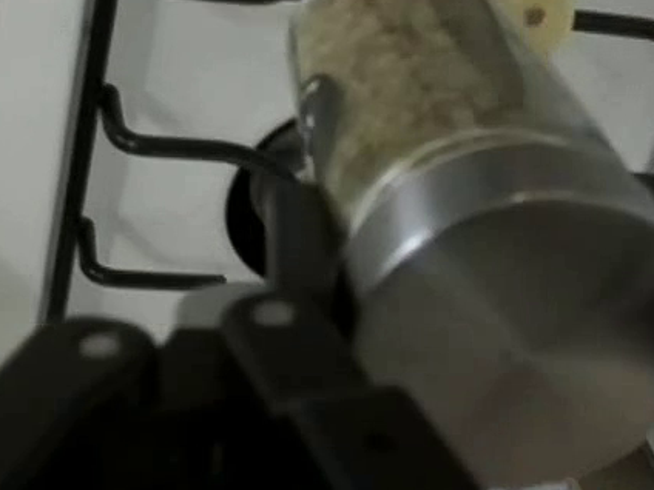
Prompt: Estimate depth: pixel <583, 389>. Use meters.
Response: 0.143 m

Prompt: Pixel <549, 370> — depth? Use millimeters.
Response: 141 mm

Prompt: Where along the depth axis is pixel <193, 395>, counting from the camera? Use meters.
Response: 0.120 m

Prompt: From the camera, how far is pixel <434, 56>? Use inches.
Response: 6.5 in

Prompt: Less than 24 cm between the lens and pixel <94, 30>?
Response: no

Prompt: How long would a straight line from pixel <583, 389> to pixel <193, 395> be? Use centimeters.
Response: 5.1 cm

